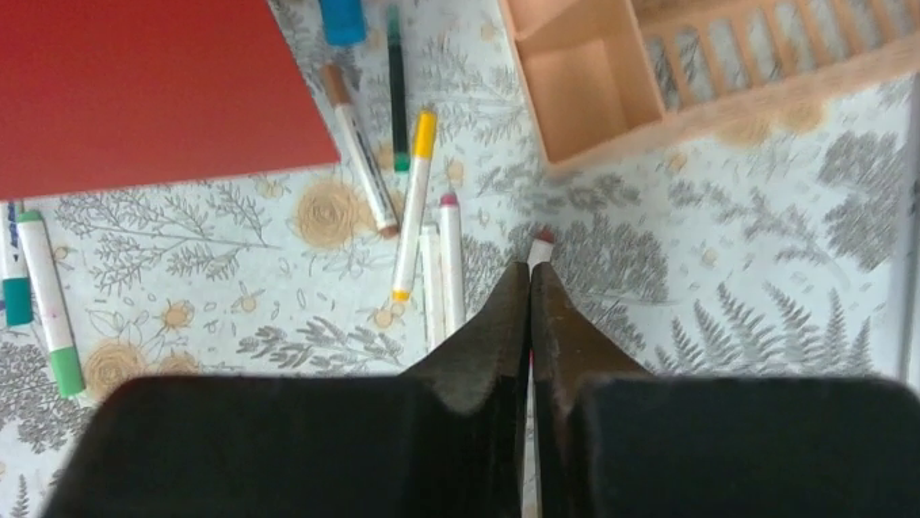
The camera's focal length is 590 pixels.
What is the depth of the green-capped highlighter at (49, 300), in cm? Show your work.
Real size: about 12.4 cm
Edges: (27, 211), (73, 394)
Size in the image = sqrt((73 - 27)^2 + (394 - 211)^2) = 189 px
Distance = focal length * real size / size in the image = 590 * 12.4 / 189 = 38.7 cm
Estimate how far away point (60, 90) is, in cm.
16.5
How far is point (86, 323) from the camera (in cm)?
38.2
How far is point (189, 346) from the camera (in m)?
0.38
